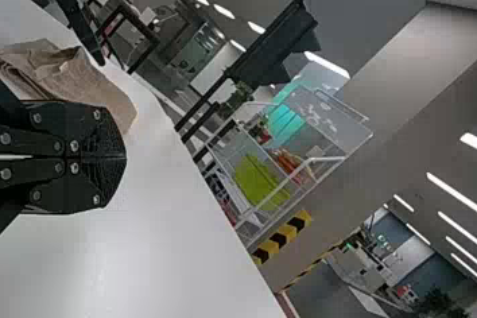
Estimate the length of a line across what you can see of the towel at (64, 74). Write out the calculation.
Actual span ≈ 23.7 cm
Edge pixels: (0, 49), (131, 102)
Apparent span = √((131 - 0)² + (102 - 49)²) = 141 px
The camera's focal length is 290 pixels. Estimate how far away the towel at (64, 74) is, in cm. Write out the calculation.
Distance from the camera = focal length × actual span / apparent span = 290 × 23.7 / 141 = 48.7 cm
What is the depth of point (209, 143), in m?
2.18
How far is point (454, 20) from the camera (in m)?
2.19
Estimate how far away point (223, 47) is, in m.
8.64
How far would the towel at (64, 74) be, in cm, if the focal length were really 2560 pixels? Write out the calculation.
Distance from the camera = focal length × actual span / apparent span = 2560 × 23.7 / 141 = 430.3 cm
